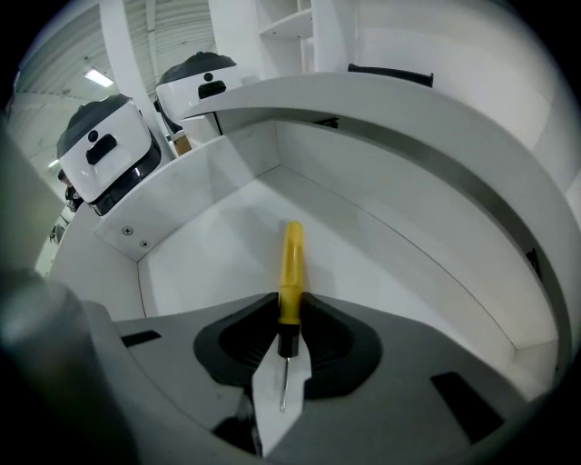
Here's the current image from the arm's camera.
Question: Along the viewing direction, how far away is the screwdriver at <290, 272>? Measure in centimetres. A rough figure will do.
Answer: 11 centimetres

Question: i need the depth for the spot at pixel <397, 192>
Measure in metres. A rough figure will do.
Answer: 0.11 metres

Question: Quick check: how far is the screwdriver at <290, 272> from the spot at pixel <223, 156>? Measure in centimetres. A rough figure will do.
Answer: 16 centimetres

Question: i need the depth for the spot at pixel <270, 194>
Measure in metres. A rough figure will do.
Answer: 0.17 metres

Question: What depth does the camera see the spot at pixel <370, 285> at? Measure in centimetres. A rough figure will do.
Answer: 10 centimetres

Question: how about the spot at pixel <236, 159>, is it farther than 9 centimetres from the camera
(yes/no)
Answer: Yes

